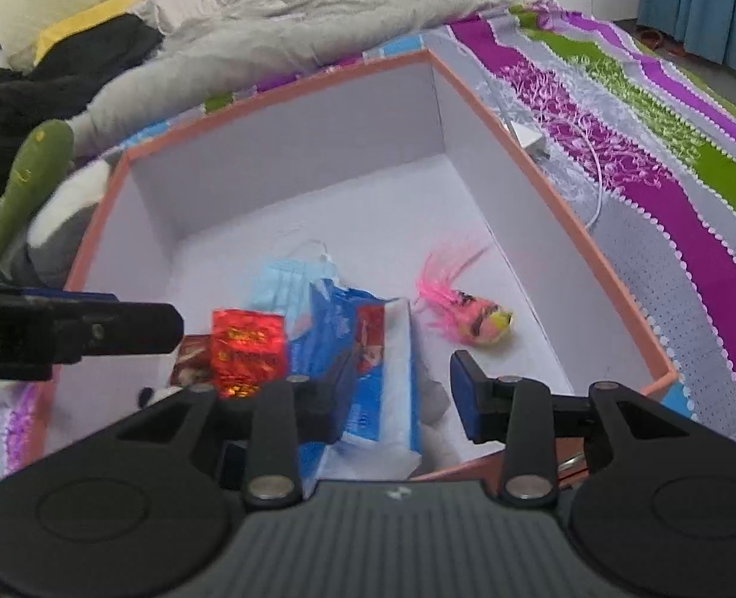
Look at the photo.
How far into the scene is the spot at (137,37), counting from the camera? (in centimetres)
I'd estimate 75.5 centimetres.
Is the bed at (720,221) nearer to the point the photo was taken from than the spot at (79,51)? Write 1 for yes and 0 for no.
1
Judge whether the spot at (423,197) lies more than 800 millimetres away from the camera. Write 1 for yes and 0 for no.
0
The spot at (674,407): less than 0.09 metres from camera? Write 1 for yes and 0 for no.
0
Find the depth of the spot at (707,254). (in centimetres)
Around 27.6 centimetres.
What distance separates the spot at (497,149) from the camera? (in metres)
Roughly 0.266 metres.
